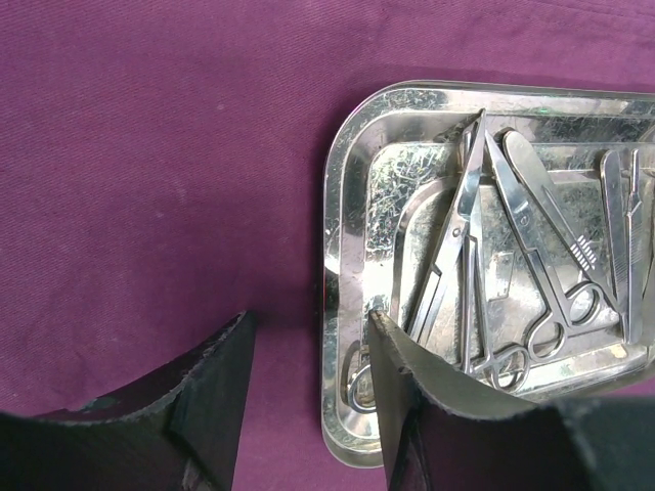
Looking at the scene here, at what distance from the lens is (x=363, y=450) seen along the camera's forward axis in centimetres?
18.7

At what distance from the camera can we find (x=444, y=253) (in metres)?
0.17

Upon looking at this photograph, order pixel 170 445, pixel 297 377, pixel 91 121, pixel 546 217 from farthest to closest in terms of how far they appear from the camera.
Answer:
pixel 546 217
pixel 297 377
pixel 91 121
pixel 170 445

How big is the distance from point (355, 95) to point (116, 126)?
7.6 cm

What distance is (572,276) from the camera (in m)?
0.20

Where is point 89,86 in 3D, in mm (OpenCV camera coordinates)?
(-68, -45, 110)

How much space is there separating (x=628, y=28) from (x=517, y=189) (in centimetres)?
8.6

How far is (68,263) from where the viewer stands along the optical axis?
12.1 cm

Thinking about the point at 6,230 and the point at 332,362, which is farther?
the point at 332,362

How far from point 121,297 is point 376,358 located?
85mm

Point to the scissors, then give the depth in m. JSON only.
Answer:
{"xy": [469, 246], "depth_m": 0.171}

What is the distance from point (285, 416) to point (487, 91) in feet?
0.51

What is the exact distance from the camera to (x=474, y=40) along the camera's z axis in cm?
14.7

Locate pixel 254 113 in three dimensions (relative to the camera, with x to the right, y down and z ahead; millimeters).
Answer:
(-26, -43, 127)

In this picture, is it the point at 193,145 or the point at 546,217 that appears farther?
the point at 546,217

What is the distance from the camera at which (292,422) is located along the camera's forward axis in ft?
0.56

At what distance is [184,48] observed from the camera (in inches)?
4.53

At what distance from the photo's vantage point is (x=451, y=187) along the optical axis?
16.1cm
